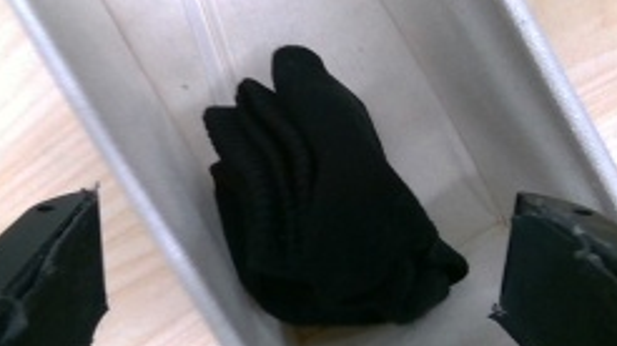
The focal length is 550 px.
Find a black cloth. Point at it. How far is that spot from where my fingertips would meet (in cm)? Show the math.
Where the fingertips would meet: at (302, 231), depth ≈ 11.4 cm
Black cloth: at (374, 269), depth ≈ 17.3 cm
Ahead = object depth - fingertip depth = 17.3 - 11.4 = 5.9 cm
Right of the fingertips ≈ 2.8 cm
Down from the fingertips ≈ 1.6 cm
Total distance = √(ahead² + right² + down²) = √(5.9² + 2.8² + 1.6²) = 6.7 cm
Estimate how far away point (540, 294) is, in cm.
8.9
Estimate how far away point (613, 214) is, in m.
0.13
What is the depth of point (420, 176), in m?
0.22
